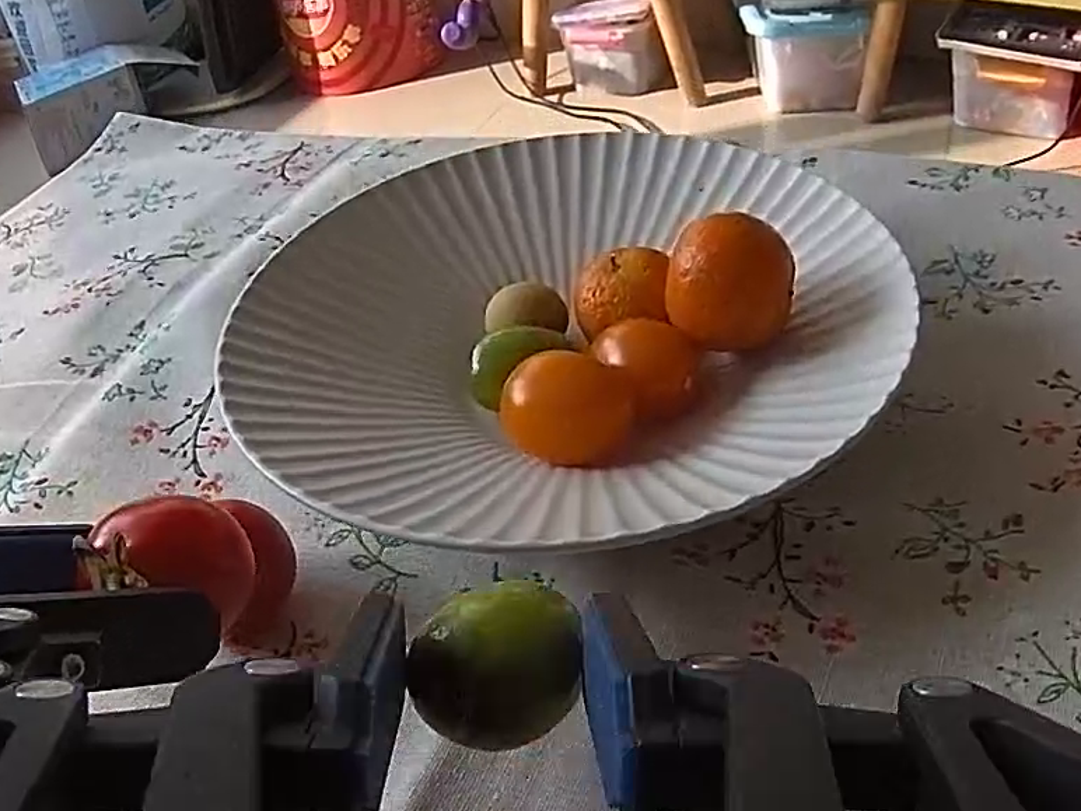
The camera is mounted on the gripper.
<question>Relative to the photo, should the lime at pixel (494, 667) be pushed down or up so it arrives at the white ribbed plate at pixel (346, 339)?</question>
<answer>up</answer>
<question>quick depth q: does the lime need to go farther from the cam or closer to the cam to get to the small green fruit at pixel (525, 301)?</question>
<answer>farther</answer>
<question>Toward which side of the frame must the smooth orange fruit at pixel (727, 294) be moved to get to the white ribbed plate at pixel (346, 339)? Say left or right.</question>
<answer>left</answer>
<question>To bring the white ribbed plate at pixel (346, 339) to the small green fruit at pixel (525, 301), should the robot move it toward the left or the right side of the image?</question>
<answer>right</answer>
